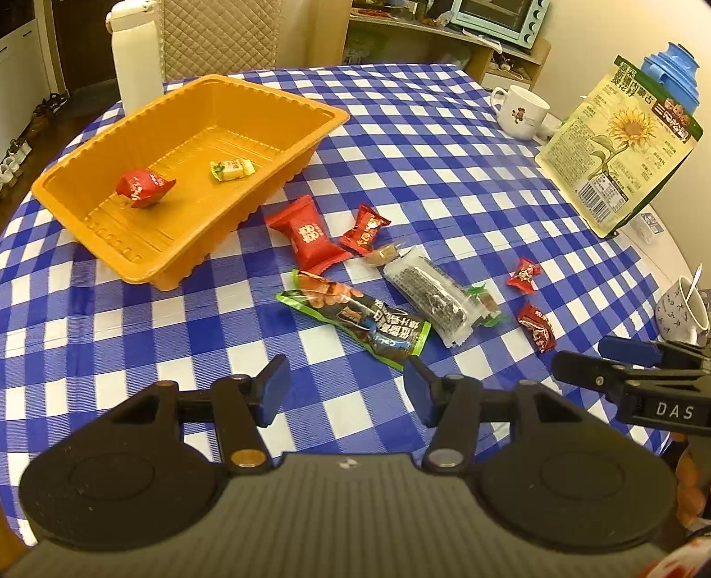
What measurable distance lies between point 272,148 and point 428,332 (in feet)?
0.895

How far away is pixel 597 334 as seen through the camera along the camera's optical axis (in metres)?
0.298

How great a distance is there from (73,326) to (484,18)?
1462mm

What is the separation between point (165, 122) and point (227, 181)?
120 millimetres

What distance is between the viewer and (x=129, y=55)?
0.288 metres

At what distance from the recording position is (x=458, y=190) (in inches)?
14.92

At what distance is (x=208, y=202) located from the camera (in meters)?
0.300

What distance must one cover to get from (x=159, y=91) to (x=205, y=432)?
1.521 ft

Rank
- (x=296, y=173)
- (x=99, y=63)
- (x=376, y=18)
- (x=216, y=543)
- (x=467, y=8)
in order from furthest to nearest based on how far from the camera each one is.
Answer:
1. (x=99, y=63)
2. (x=467, y=8)
3. (x=376, y=18)
4. (x=296, y=173)
5. (x=216, y=543)

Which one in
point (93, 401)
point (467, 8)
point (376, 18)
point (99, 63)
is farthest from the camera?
point (99, 63)

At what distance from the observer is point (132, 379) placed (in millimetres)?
197

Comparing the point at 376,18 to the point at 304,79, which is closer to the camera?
the point at 304,79

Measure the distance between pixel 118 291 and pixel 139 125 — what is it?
0.636 ft

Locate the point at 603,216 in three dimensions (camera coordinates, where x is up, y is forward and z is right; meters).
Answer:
(0.105, 0.392, 0.371)

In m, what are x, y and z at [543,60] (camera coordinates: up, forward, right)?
(0.954, 1.009, 0.804)

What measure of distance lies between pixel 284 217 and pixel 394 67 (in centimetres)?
55.3

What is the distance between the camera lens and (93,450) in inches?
1.97

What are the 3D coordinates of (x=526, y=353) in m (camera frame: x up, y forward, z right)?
(-0.059, 0.270, 0.153)

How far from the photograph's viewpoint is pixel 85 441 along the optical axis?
0.170 feet

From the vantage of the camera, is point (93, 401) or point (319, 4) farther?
point (319, 4)

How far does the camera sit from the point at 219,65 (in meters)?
0.921

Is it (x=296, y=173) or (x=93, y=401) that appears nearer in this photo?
(x=93, y=401)

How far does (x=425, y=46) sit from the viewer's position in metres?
1.238
